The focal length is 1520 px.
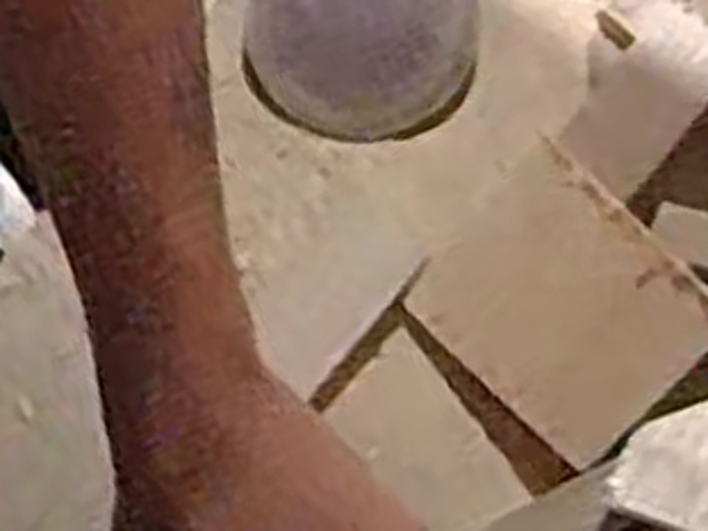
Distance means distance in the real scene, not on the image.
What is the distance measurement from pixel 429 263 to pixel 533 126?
64 mm

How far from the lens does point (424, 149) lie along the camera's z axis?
551 mm

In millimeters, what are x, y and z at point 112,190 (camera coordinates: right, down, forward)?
(-62, -20, 396)

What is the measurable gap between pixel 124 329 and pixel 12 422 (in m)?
0.147

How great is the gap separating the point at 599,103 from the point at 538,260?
0.071 meters

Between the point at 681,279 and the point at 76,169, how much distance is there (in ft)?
0.682

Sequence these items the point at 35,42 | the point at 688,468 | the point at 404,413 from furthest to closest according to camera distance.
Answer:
the point at 404,413
the point at 688,468
the point at 35,42

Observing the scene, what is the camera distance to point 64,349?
0.546m

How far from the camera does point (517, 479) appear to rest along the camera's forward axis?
52.0 centimetres

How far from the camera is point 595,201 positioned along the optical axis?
51.2 centimetres

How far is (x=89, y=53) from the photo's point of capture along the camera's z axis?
0.379m

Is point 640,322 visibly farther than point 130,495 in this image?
Yes

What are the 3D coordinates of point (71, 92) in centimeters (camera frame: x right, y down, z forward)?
(-7.0, -4.3, 38.4)

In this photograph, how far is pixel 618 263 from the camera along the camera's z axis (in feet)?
1.661

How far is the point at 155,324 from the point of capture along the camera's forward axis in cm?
40.5

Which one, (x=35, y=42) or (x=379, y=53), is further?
(x=379, y=53)

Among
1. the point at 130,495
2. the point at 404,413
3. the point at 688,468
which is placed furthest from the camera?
the point at 404,413

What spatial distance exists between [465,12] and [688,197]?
10.9 centimetres

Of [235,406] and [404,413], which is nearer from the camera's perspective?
[235,406]

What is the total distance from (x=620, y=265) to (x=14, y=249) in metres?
0.213

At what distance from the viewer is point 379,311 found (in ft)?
1.752

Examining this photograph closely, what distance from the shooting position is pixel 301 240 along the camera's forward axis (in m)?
0.547

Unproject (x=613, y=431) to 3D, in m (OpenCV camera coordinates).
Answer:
(0.086, 0.055, 0.501)
